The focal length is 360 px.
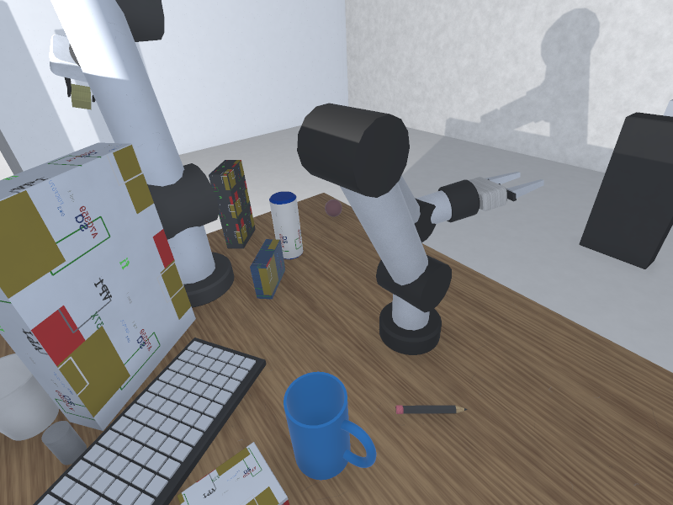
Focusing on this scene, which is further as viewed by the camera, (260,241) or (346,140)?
(260,241)

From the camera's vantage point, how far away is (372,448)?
35.4 centimetres

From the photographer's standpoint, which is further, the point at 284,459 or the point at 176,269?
the point at 176,269

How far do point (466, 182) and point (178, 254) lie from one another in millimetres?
508

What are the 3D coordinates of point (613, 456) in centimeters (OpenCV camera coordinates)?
(30.6, 22.5, 40.2)

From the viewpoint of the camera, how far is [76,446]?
1.393ft

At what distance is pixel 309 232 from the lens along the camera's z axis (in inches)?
33.48

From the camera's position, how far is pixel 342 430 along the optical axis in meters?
0.369

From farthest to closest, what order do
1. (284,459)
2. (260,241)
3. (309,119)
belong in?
(260,241), (284,459), (309,119)

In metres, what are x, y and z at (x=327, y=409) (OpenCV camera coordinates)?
(-0.010, 0.185, 0.429)

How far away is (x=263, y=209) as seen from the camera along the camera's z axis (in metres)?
2.338

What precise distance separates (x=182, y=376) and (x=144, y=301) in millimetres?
116

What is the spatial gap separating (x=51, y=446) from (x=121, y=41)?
0.515 meters

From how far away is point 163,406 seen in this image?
18.34 inches

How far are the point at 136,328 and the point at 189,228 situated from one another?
0.599 ft

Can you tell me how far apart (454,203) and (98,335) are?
0.549 meters

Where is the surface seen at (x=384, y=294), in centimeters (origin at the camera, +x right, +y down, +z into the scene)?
(8.7, 7.5, 65.2)

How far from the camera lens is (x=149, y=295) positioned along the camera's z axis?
0.513 metres

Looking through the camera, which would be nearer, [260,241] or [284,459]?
[284,459]

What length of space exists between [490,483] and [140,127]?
0.635m

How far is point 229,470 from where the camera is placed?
0.383 meters

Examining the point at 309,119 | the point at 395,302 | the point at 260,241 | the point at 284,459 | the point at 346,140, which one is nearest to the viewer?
the point at 346,140

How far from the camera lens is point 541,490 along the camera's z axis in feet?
1.240
